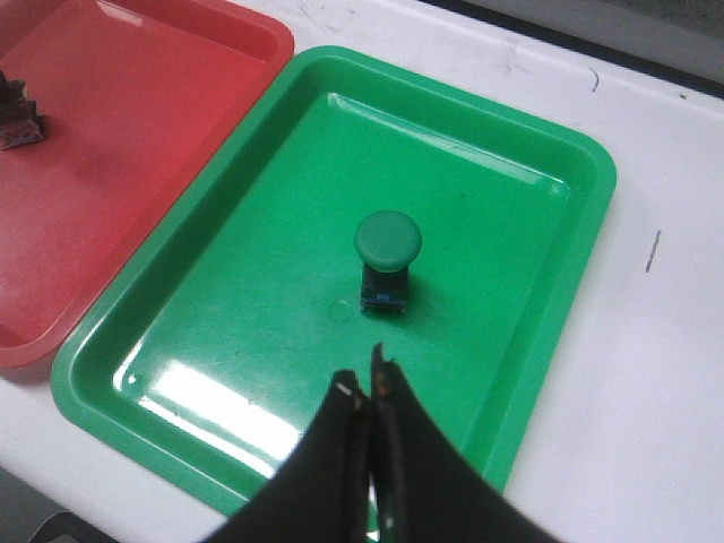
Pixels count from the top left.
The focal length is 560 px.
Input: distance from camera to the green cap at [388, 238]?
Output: Estimated at 31.2 centimeters.
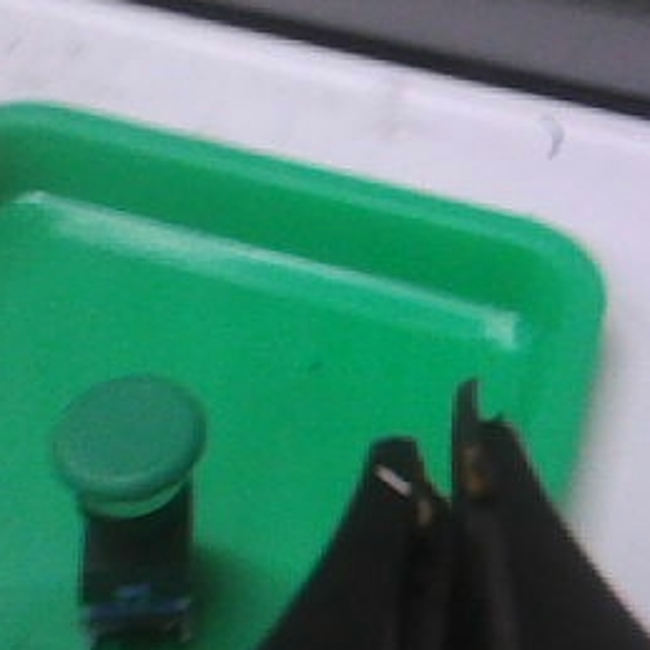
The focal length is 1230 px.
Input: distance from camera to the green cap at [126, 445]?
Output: Estimated at 31.1 centimeters.
